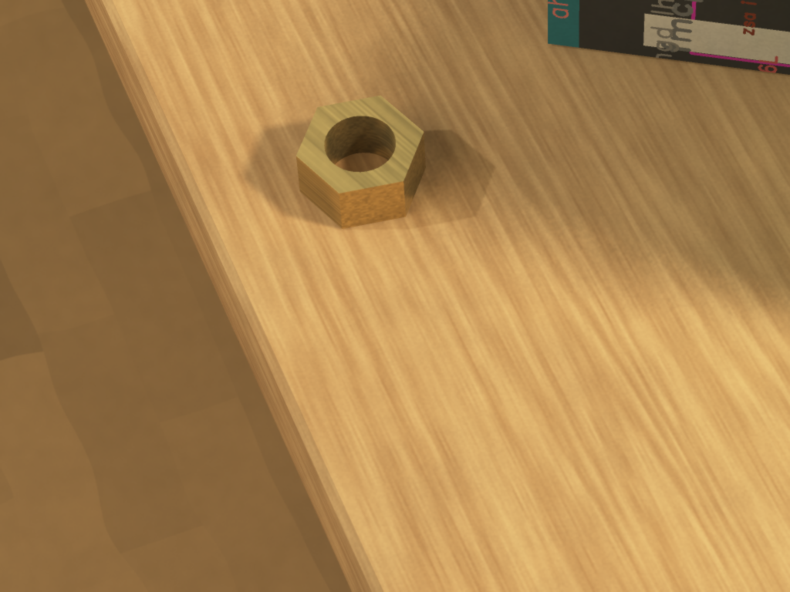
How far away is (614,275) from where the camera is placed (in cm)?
71.2

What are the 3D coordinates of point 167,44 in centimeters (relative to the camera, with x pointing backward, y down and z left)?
(-75.7, -6.0, 5.4)

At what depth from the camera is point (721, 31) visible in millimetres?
735

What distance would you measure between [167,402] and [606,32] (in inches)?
33.12

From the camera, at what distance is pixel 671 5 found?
732 mm

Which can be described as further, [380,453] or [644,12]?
[644,12]

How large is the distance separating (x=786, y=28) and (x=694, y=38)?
0.022m

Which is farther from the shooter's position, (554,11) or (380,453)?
(554,11)

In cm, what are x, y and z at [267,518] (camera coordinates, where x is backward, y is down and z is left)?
(-152.0, 10.7, 6.1)

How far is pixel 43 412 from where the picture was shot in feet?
5.122

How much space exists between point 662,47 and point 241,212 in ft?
0.350

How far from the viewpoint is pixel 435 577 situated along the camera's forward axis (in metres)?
0.668

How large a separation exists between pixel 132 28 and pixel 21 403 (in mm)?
822

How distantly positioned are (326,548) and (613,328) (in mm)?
817

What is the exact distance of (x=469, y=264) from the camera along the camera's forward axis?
71.5 cm

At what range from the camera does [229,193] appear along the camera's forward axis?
2.395ft

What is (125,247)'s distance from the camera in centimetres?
161.9

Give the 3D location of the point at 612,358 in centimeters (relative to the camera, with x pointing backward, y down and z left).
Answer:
(-69.9, 1.4, -4.8)

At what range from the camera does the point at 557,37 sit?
2.457ft

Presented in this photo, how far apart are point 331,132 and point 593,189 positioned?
0.202 feet
